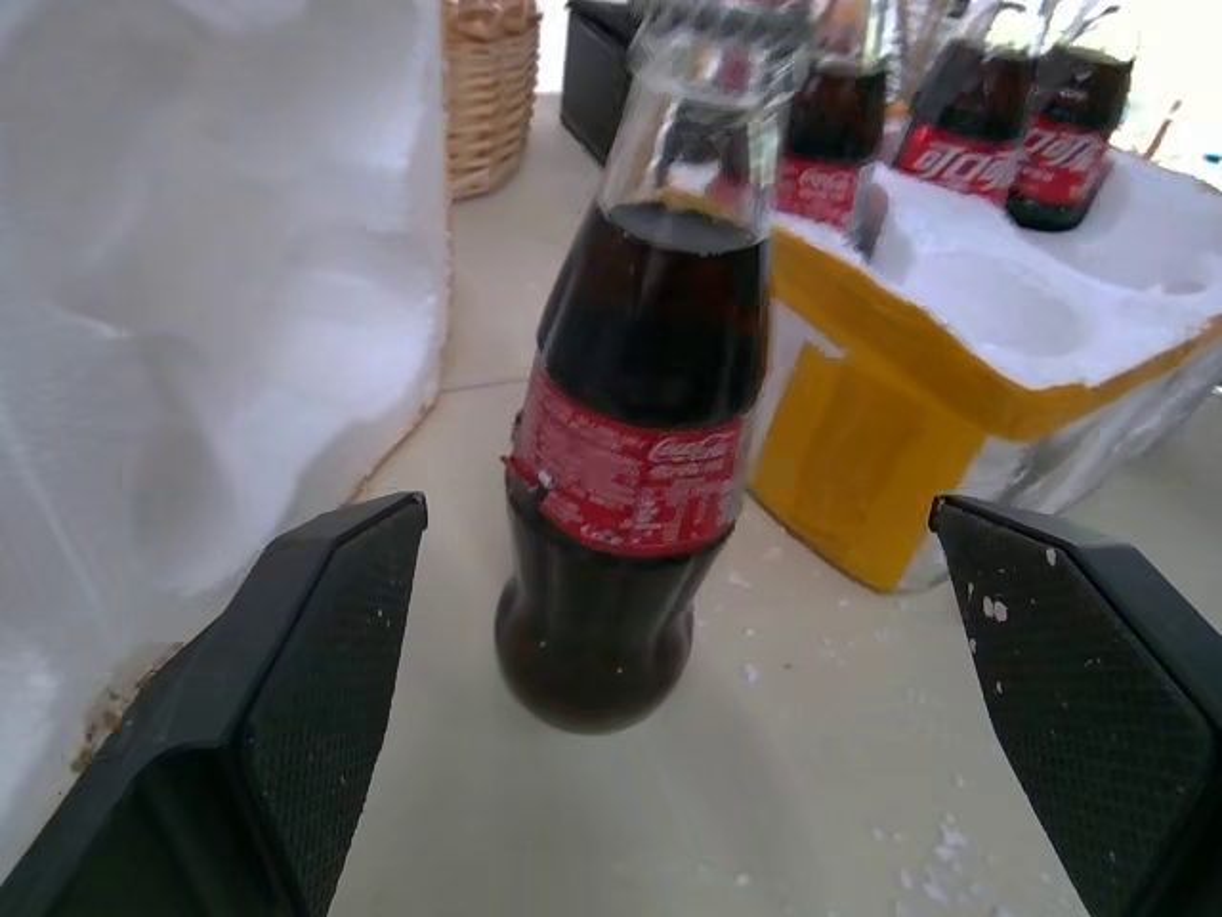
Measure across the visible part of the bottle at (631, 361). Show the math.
True size ≈ 4.9 cm
Opposite edges: (538, 338), (756, 392)
Size in the image = sqrt((756 - 538)^2 + (392 - 338)^2) = 225 px
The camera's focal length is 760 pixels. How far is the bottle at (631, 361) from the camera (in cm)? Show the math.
Distance = focal length * true size / size in the image = 760 * 4.9 / 225 = 16.6 cm
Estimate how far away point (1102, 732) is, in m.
0.068
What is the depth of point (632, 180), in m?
0.143
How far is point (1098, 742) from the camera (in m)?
0.069
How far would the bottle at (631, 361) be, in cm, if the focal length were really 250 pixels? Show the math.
Distance = focal length * true size / size in the image = 250 * 4.9 / 225 = 5.4 cm
